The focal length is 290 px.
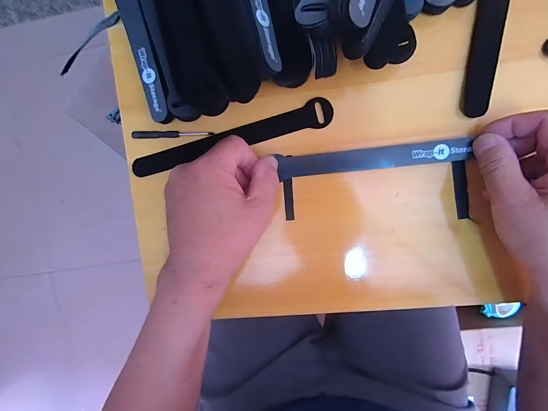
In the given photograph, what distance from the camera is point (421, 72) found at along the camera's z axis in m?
0.26

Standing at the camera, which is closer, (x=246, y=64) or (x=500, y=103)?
(x=246, y=64)

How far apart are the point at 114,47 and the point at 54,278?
0.95 m

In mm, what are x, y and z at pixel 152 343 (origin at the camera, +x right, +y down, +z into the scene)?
(-95, 108, 227)

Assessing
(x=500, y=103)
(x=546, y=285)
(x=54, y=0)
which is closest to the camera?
(x=546, y=285)

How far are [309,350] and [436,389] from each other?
16.2 centimetres

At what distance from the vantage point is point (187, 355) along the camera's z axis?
22.8cm

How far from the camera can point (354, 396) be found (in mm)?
357

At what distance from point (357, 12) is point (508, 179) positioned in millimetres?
164

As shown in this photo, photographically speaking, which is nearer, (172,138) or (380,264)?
(172,138)

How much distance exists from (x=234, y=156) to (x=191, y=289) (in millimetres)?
107

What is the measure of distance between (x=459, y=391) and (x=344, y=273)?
0.941 ft

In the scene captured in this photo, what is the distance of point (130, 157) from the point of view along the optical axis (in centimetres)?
28.8

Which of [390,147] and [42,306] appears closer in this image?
[390,147]

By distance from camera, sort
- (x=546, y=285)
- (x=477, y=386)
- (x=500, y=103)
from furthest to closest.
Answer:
1. (x=477, y=386)
2. (x=500, y=103)
3. (x=546, y=285)

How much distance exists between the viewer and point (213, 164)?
8.50 inches

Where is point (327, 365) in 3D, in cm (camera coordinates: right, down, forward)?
(7.3, 21.9, 39.7)

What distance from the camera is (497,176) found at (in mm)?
221

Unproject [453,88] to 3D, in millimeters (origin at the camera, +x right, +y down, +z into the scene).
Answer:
(158, -104, 257)

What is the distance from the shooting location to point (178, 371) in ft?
0.74

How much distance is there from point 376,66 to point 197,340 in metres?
0.26

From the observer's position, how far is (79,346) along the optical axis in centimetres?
101.2

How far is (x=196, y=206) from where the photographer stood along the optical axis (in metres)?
0.21
